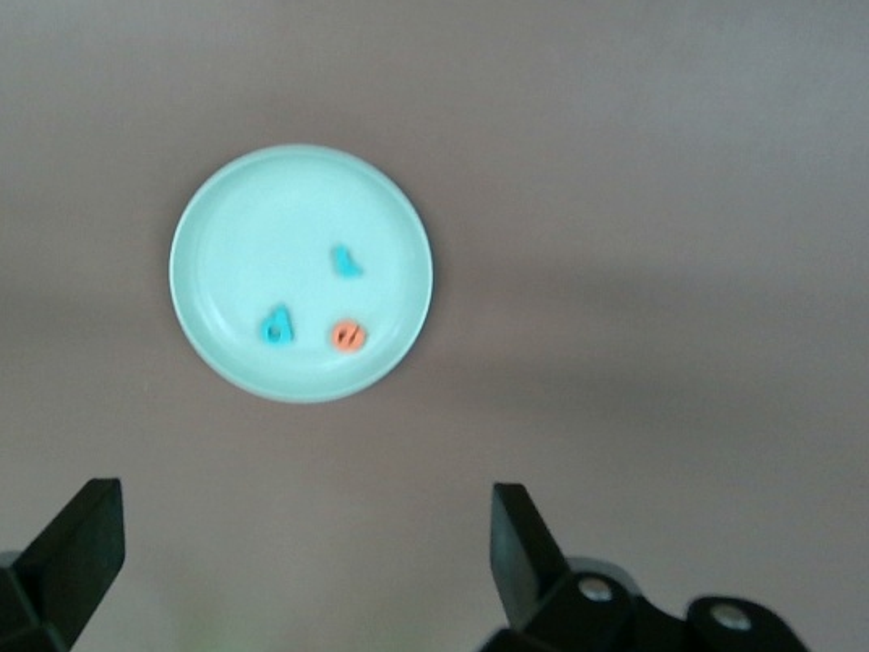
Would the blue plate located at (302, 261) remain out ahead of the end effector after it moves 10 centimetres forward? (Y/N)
Y

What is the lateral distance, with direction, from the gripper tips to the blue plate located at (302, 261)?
2.6 centimetres to the left

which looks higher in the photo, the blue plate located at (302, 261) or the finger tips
the blue plate located at (302, 261)

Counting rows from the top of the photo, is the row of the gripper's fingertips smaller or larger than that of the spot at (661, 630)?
smaller

